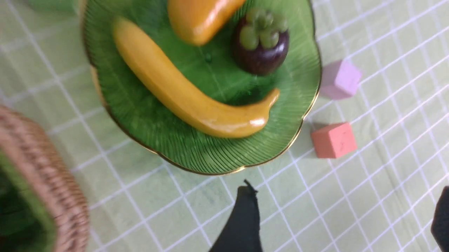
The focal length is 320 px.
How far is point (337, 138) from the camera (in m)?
0.396
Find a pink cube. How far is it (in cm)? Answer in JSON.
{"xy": [332, 138], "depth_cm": 39.4}
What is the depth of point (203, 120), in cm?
31.2
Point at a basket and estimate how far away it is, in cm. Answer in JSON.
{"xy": [60, 204], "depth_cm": 22.5}
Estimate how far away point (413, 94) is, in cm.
49.6
